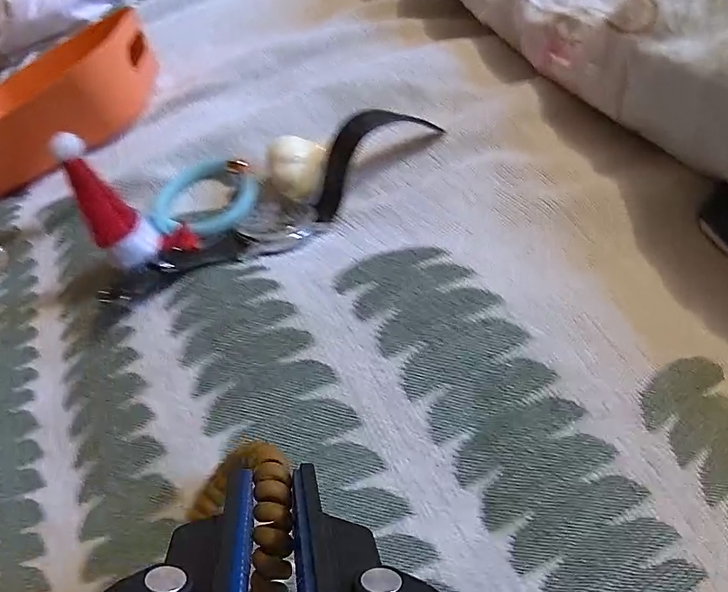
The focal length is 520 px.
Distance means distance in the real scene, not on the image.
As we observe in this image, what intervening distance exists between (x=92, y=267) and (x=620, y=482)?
10.27 inches

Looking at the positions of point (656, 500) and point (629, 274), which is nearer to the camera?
point (656, 500)

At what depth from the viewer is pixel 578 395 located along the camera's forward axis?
15.8cm

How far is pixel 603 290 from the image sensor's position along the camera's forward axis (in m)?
0.187

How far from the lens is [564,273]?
19.3cm

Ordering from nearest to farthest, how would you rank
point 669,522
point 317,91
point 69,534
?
point 669,522 → point 69,534 → point 317,91

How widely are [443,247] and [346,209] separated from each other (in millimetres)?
57

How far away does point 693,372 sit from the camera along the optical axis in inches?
6.32

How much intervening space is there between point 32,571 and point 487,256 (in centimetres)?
21.3

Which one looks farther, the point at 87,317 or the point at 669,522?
the point at 87,317

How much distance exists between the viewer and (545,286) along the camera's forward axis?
0.618 ft

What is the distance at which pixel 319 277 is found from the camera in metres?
0.200

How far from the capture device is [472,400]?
0.161 m

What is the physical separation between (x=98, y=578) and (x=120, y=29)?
1.182ft

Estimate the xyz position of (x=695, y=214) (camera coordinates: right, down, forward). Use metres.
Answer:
(0.164, -0.043, 0.216)

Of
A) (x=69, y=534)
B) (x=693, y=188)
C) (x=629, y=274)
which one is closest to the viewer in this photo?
(x=69, y=534)

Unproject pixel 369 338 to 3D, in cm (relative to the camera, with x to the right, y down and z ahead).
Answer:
(0.2, 1.4, 17.7)

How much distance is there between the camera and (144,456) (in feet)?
0.531

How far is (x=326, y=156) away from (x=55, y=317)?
0.532 feet

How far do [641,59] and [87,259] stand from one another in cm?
30.6

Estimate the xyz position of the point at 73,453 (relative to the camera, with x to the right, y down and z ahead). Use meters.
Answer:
(-0.113, 0.061, 0.176)

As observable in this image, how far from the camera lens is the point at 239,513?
93mm

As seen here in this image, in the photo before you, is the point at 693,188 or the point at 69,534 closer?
the point at 69,534
